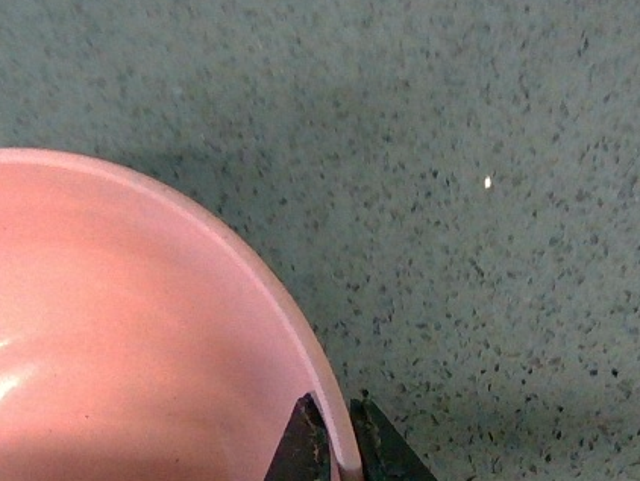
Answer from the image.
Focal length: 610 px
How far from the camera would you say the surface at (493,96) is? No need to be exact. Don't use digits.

Twenty-one centimetres

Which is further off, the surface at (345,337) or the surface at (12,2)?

The surface at (12,2)

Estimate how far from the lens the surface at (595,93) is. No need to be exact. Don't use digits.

Twenty-one centimetres

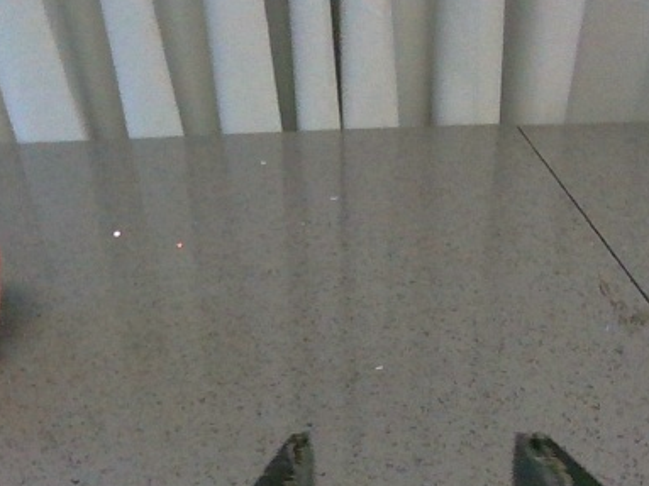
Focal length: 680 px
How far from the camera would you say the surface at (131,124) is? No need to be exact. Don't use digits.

Seventy-six centimetres

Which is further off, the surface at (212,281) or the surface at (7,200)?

The surface at (7,200)

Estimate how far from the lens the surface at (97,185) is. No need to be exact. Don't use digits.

Sixty-three centimetres

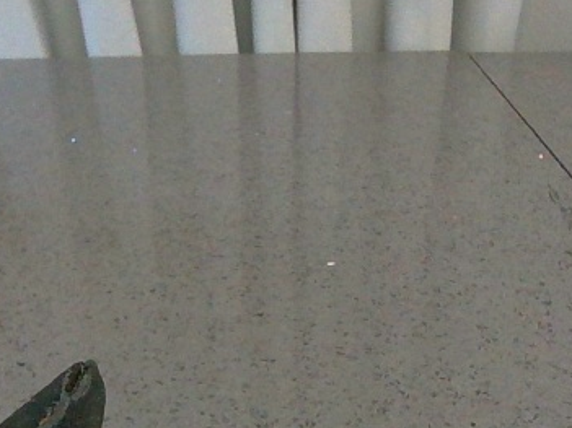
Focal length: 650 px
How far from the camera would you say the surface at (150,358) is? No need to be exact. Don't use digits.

Twenty-nine centimetres

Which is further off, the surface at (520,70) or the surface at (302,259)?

The surface at (520,70)

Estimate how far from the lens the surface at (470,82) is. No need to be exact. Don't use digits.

Sixty-four centimetres

